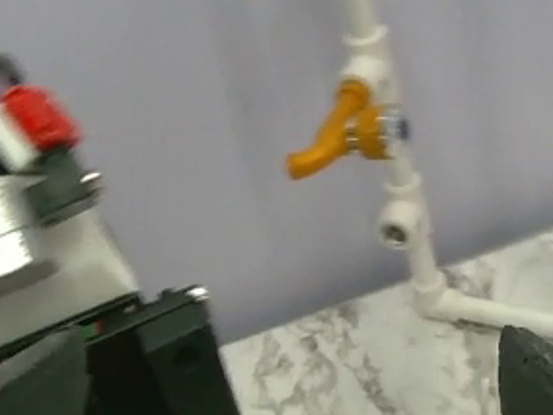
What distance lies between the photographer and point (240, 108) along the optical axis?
0.73m

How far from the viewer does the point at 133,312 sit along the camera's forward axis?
237 millimetres

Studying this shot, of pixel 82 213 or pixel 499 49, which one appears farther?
pixel 499 49

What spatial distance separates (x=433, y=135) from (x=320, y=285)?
0.21 meters

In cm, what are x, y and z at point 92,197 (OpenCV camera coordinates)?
(-4.9, -0.2, 21.0)

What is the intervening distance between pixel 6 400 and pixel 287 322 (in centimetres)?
78.8

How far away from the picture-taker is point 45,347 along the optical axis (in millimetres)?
135

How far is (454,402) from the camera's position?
27.69 inches

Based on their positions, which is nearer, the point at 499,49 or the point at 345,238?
the point at 499,49

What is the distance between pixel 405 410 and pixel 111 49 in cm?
42.4

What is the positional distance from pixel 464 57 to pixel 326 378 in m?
0.35

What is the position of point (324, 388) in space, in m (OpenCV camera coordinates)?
(0.048, 0.183, 0.760)

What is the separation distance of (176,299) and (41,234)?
0.165ft

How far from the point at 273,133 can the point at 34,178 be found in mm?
561

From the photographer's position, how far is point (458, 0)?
72.2cm

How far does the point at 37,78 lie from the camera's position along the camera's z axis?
681mm

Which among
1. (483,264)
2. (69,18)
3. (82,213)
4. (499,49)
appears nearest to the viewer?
(82,213)

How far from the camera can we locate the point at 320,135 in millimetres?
563

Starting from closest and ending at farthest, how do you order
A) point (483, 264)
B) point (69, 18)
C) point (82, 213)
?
1. point (82, 213)
2. point (69, 18)
3. point (483, 264)

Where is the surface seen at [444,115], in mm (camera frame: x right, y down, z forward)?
(175, -94, 788)

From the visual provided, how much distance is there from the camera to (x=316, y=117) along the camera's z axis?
75.7 cm

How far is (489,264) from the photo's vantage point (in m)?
0.83

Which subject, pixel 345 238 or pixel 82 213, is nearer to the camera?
pixel 82 213
